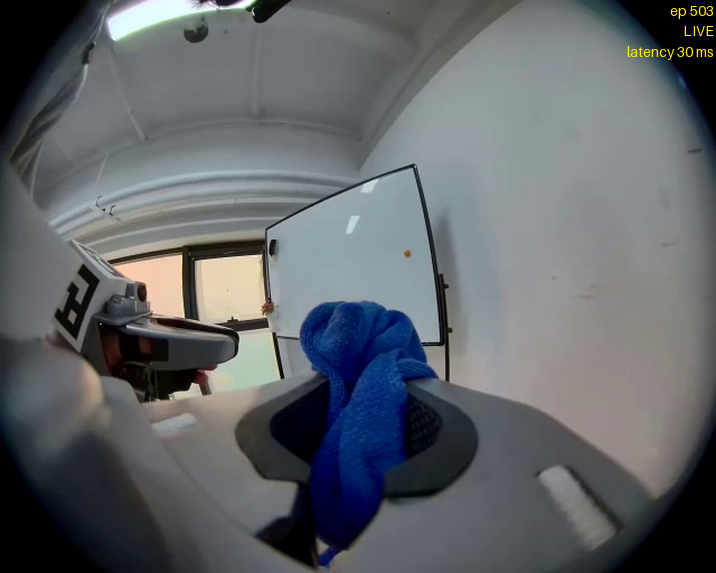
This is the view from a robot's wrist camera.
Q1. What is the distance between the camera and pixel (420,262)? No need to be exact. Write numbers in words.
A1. seven hundred sixty-four millimetres

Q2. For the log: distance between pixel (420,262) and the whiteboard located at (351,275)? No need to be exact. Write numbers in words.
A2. three hundred seventy-two millimetres

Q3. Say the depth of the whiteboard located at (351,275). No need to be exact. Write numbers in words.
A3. nine hundred thirty-four millimetres

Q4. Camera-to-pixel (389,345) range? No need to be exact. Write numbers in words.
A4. ninety-eight millimetres

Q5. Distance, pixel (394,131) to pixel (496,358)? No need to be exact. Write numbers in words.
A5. one thousand eight hundred eighty-nine millimetres

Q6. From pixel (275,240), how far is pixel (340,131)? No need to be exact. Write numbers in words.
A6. one thousand eight hundred nine millimetres

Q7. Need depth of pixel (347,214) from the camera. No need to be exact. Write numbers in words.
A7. nine hundred thirty-six millimetres

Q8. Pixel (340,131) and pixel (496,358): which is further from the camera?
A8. pixel (340,131)

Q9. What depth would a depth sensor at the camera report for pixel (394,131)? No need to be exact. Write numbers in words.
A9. one thousand two hundred six millimetres

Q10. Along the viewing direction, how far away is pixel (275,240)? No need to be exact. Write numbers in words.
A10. one thousand two hundred twenty millimetres

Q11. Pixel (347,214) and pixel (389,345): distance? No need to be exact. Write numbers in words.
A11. nine hundred fifty-four millimetres

